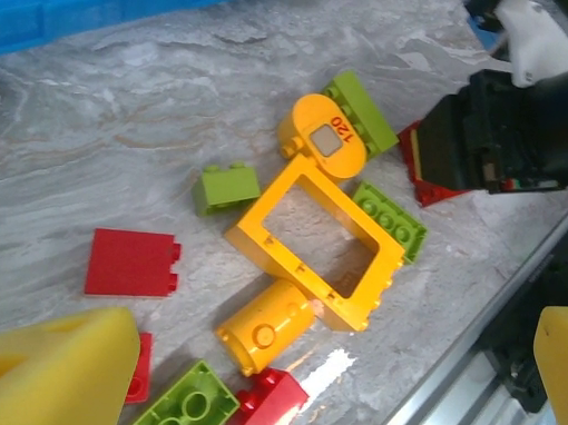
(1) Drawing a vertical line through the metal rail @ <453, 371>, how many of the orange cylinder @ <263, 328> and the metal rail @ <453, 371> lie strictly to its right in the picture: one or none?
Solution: None
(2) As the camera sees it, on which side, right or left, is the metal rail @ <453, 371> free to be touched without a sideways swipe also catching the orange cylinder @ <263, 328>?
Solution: Right
